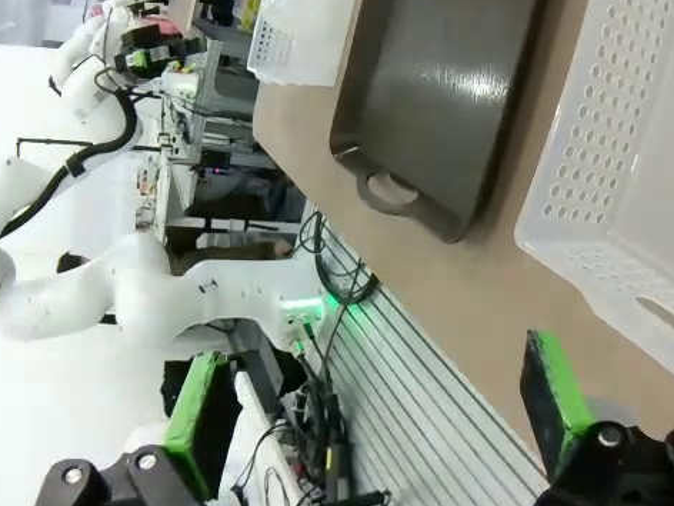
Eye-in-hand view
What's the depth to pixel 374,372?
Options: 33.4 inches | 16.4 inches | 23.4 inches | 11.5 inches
33.4 inches
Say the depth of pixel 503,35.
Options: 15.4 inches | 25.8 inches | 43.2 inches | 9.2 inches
15.4 inches
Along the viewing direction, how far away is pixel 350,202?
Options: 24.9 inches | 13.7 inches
24.9 inches
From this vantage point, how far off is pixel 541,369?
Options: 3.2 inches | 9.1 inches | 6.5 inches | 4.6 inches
4.6 inches
